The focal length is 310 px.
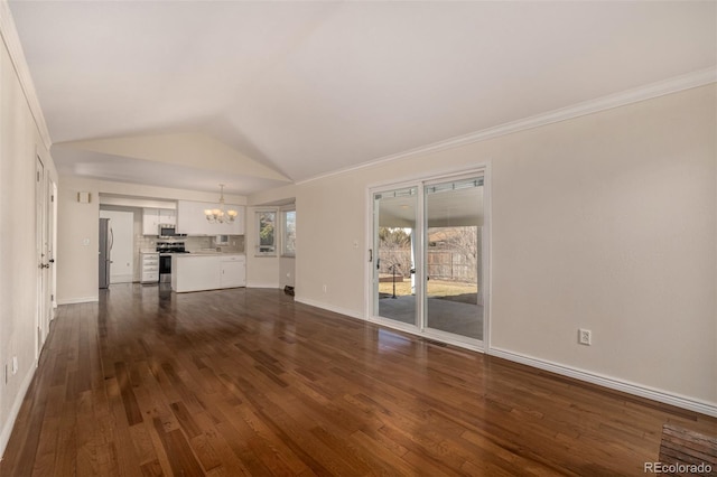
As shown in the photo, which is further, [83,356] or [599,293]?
[83,356]

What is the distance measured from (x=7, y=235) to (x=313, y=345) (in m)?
2.75

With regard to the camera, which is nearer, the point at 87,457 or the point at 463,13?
the point at 87,457

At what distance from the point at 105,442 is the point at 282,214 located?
6762 millimetres

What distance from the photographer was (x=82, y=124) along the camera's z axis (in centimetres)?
353

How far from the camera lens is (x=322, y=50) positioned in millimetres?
2889

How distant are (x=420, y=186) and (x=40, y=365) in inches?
180

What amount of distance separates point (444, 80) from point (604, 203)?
5.90 ft

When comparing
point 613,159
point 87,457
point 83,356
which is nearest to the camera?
point 87,457

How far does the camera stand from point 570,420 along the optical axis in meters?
2.15

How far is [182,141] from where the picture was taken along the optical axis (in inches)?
200

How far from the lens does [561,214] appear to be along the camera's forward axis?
9.65ft

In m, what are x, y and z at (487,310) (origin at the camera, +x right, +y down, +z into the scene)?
(1.45, 0.81, 3.46)

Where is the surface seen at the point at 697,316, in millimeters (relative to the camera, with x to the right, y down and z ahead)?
(2517, 578, 2291)

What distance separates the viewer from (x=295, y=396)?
8.11 ft

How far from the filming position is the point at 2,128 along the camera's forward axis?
72.2 inches

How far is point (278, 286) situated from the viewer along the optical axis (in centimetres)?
835

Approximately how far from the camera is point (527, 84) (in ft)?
8.90

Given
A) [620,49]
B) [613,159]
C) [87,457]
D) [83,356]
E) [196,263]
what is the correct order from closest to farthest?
[87,457] < [620,49] < [613,159] < [83,356] < [196,263]

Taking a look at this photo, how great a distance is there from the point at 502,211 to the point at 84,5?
366 cm

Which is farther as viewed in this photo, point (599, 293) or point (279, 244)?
point (279, 244)

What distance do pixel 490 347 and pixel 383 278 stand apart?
1.84m

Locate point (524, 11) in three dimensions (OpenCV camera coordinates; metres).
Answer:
(1.14, -1.55, 2.11)
